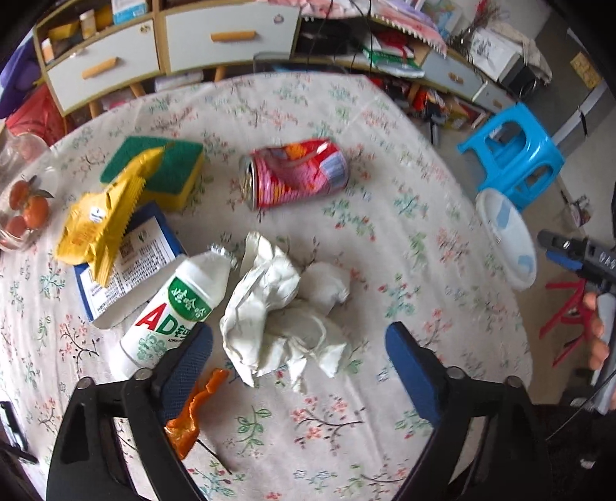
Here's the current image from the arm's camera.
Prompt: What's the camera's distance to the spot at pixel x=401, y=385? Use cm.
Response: About 16.7 centimeters

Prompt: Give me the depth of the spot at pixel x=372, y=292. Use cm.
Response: About 19.2 centimeters

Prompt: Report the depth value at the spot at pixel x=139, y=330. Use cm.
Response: About 11.4 centimeters

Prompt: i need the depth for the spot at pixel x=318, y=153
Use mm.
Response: About 185 millimeters

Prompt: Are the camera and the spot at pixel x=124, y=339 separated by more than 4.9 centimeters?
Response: Yes

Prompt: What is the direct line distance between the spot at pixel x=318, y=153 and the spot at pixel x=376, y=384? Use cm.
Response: About 19.6 centimeters

